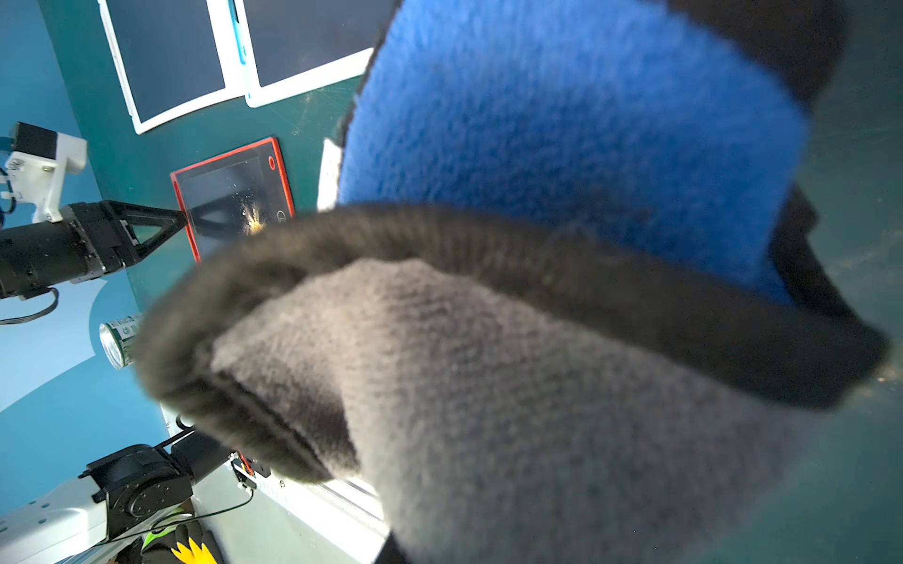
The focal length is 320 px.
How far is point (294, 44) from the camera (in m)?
0.25
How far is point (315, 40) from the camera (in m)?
0.24
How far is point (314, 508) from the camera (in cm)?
42.6
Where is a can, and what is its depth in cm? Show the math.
Location: (118, 342)
Edge pixels: (118, 320), (131, 363)
Size in the image = √((131 − 118)² + (363 − 320)²) = 45 px
Real size ≈ 6.7 cm
Depth = focal length × real size / size in the image = 320 × 6.7 / 45 = 47.6 cm
